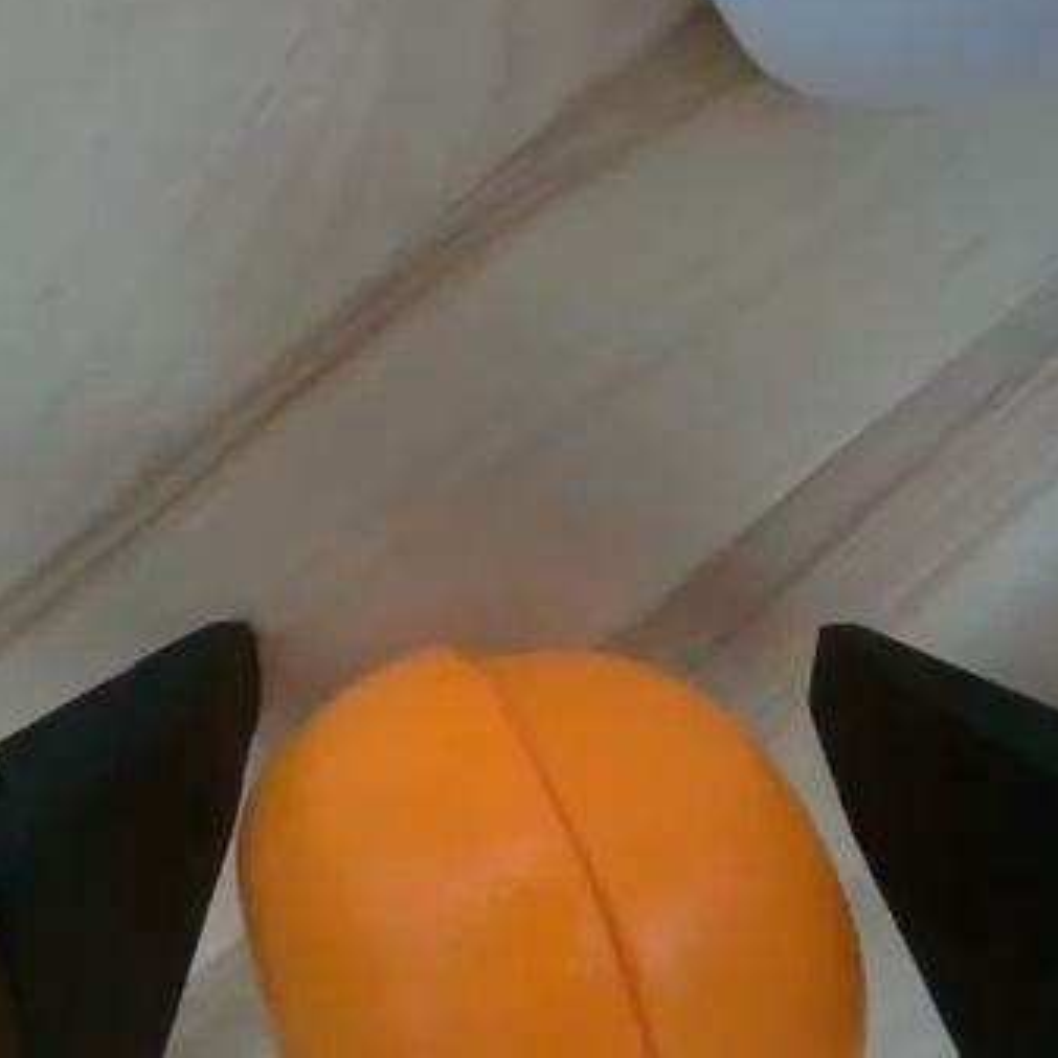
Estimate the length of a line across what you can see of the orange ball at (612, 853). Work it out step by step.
Actual size ~ 5.0 cm
Opposite edges: (243, 853), (824, 853)
Size in pixels = 824 - 243 = 581 px
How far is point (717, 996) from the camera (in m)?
0.08
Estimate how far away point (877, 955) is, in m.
0.13
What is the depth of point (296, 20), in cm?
9.3
